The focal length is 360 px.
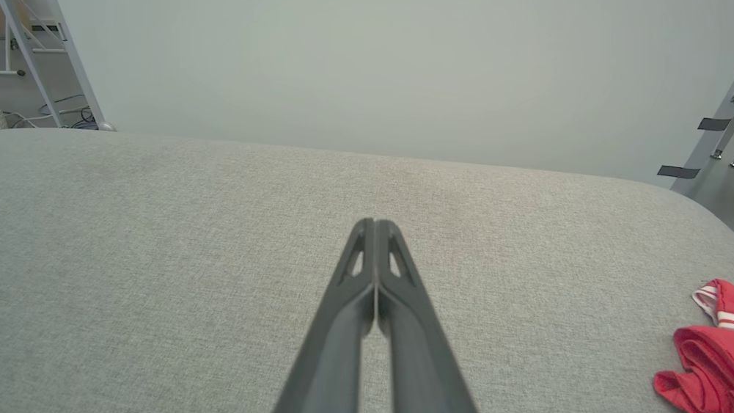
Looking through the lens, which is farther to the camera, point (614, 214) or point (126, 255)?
point (614, 214)

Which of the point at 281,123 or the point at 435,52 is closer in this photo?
the point at 435,52

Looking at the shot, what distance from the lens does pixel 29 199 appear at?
1.191 ft

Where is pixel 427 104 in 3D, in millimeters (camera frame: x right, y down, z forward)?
(109, -184, 647)

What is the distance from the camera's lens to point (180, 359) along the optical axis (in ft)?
0.77

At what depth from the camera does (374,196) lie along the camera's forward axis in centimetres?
38.7

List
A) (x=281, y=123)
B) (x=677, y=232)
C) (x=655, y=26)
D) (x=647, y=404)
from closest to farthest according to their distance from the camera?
1. (x=647, y=404)
2. (x=677, y=232)
3. (x=655, y=26)
4. (x=281, y=123)

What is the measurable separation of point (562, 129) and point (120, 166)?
2.224 feet

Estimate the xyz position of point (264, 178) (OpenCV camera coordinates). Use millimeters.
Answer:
(-117, -32, 410)

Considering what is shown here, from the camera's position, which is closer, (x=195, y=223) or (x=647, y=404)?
(x=647, y=404)

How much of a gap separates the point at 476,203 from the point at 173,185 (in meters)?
0.33

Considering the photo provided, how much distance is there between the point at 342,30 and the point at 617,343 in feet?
1.85

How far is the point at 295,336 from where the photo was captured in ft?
0.82

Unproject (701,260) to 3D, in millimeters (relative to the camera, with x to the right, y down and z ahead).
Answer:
(323, 52, 341)

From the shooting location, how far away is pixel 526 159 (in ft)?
2.22

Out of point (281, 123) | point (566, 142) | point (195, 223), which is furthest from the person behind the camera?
point (281, 123)

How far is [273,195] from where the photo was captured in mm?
380

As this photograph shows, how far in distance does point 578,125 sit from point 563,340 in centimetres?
48.9

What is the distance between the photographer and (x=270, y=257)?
30.6cm

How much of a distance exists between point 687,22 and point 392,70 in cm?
43.9

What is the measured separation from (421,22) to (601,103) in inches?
12.98

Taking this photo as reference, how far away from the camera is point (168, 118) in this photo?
773 mm

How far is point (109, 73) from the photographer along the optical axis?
730mm
